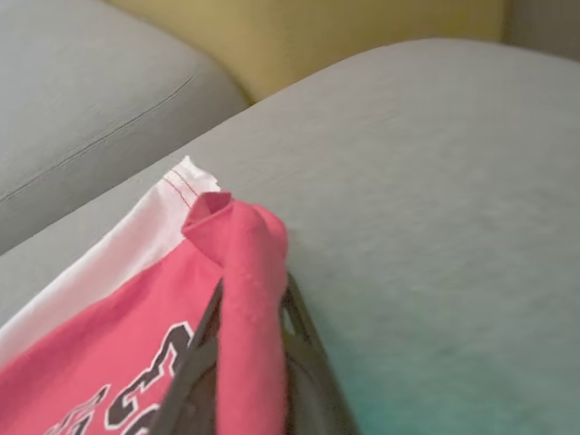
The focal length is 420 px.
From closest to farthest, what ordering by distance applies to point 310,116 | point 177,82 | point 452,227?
point 452,227, point 310,116, point 177,82

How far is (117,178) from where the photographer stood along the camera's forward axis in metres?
0.420

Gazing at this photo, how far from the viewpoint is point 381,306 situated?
0.154 meters

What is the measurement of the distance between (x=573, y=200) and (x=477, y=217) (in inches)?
1.44

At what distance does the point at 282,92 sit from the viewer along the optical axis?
0.329 m

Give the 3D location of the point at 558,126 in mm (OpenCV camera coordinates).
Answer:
(125, -42, 210)

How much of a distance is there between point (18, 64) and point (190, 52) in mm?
255

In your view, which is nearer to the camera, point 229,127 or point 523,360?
point 523,360

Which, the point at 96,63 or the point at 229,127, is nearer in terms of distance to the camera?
the point at 229,127

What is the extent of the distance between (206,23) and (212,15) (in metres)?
0.033

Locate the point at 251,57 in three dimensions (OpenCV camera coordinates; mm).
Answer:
(-43, -171, 458)

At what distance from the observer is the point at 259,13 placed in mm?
408

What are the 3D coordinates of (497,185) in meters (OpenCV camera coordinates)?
(0.087, -0.013, 0.187)

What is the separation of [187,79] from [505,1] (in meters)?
0.364

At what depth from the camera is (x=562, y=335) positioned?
0.135m

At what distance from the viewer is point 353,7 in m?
0.406

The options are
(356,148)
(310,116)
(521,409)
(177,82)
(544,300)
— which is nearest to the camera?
(521,409)

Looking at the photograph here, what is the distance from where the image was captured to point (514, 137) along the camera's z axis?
0.209 meters

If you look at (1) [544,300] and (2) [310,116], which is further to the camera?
(2) [310,116]

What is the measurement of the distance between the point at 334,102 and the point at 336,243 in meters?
0.129

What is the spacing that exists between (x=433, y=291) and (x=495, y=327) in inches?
0.90

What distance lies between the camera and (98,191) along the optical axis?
415 mm

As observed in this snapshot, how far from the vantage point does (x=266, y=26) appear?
416mm
